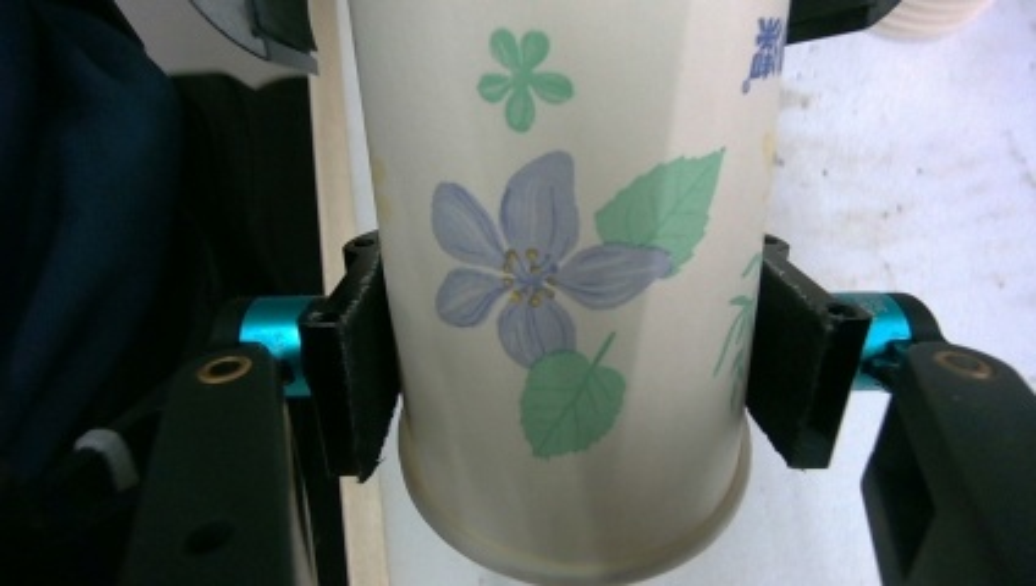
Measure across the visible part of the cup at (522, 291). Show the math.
Physical size ≈ 5.7 cm
Opposite edges: (389, 291), (756, 291)
Size in the image = 756 - 389 = 367 px
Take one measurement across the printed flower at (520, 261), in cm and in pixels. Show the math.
Physical size ≈ 2.4 cm
Opposite edges: (457, 325), (576, 206)
Size in the image = √((576 - 457)² + (325 - 206)²) = 168 px
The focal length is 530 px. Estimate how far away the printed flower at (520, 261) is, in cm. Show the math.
Distance = focal length × physical size / size in the image = 530 × 2.4 / 168 = 7.6 cm
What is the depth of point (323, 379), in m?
0.079
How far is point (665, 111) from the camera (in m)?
0.063
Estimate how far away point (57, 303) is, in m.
0.219
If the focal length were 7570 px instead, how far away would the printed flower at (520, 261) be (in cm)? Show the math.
Distance = focal length × physical size / size in the image = 7570 × 2.4 / 168 = 108.1 cm
